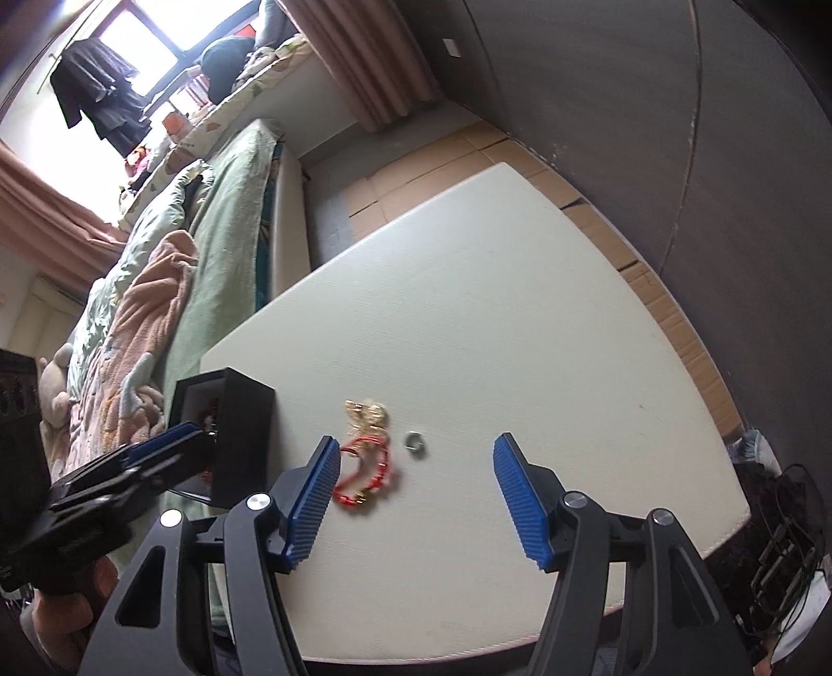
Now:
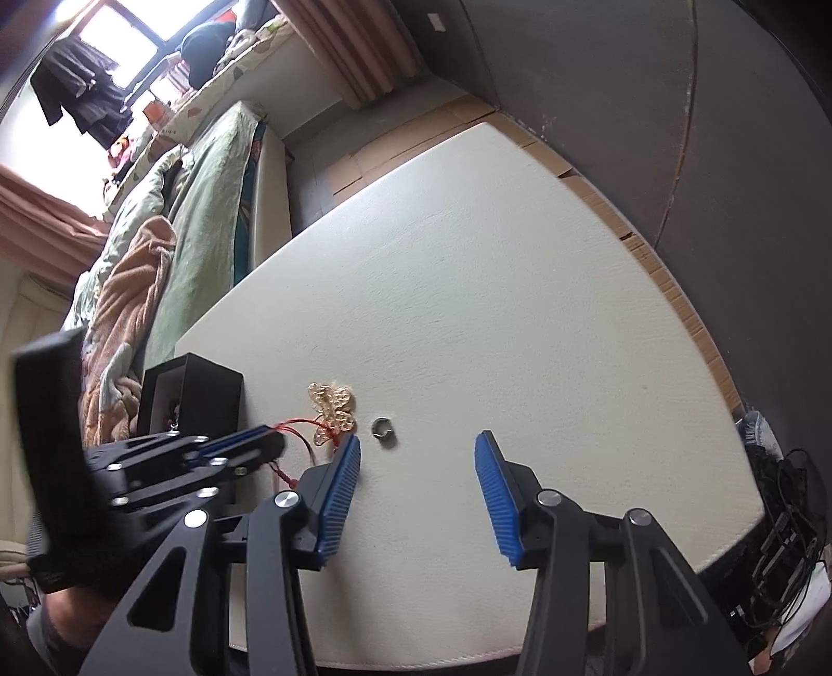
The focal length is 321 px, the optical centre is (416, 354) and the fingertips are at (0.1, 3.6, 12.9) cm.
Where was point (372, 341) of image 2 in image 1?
[403, 365]
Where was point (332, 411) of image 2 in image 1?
[367, 426]
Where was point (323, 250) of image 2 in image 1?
[355, 278]
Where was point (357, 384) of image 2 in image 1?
[390, 402]
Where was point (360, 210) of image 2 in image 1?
[390, 241]
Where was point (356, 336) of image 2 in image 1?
[389, 359]
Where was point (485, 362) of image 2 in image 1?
[504, 385]
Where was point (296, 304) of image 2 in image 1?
[330, 327]
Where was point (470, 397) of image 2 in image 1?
[492, 416]
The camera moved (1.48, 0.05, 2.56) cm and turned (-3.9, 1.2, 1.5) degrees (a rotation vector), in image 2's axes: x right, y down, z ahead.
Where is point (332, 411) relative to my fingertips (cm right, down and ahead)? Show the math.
Match in image 1: (367, 426)
Lens distortion: small
Without the rotation = (367, 426) rotated by (3.9, -1.2, -1.5) degrees = (362, 405)
Disparity in x = 362 - 332 = 30 px
Pixels from centre = 362 - 416 = -54 px
Depth = (focal length * move right - pixels from centre * move ahead) / disparity = (321 * 1.48 - (-54) * 2.56) / 30 = (475.08 - (-138.24)) / 30 = 613.32 / 30 = 20.4 cm
Right of the camera ≈ -5.5 cm
Down from the camera ≈ 3.7 cm
Offset = (right, down, depth) - fingertips = (-5.5, 3.7, 20.4) - (0.1, 3.6, 12.9) = (-5.6, 0.1, 7.5) cm
Is that point where the fingertips would close? no
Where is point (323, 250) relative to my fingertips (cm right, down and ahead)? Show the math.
Match in image 1: (355, 278)
Lens distortion: too large to triangulate
Depth by eye ≈ 25.8 cm
Right of the camera ≈ -8.0 cm
Down from the camera ≈ -9.0 cm
Offset = (right, down, depth) - fingertips = (-8.0, -9.0, 25.8) - (0.1, 3.6, 12.9) = (-8.1, -12.6, 12.9) cm
Is that point where the fingertips would close? no
